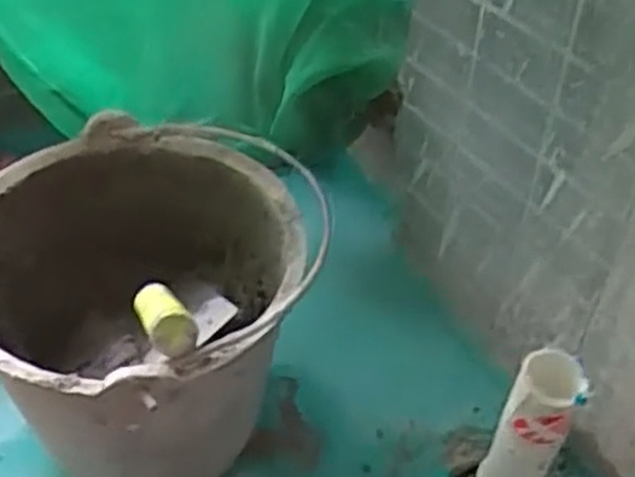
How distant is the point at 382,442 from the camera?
855 mm

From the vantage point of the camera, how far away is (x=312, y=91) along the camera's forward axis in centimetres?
90.0

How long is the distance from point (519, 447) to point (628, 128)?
273 millimetres

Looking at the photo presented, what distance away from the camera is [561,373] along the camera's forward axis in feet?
2.11

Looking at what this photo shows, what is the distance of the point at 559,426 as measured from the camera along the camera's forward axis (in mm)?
661

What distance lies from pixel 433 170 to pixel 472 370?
21.6 centimetres

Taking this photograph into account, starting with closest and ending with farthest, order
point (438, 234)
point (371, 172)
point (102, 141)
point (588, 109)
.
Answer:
point (588, 109) < point (102, 141) < point (438, 234) < point (371, 172)

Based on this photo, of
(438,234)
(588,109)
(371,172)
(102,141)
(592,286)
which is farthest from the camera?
(371,172)

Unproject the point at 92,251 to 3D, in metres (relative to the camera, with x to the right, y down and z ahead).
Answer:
(-0.228, 0.013, 0.808)

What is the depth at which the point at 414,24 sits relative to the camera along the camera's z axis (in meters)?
0.81

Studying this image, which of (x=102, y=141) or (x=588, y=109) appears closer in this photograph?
(x=588, y=109)

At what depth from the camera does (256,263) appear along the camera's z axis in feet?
2.61

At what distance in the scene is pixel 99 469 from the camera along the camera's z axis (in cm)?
72.7

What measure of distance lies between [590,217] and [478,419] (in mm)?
292

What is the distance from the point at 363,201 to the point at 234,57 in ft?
0.81

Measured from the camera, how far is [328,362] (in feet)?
3.06

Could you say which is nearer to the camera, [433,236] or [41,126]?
[433,236]

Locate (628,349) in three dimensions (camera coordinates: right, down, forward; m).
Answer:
(0.257, 0.092, 0.691)

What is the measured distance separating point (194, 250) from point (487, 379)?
1.098 feet

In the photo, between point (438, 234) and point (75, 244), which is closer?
point (75, 244)

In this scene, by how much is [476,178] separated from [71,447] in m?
0.46

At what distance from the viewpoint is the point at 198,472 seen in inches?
30.24

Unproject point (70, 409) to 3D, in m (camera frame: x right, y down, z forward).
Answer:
(-0.195, 0.135, 0.630)
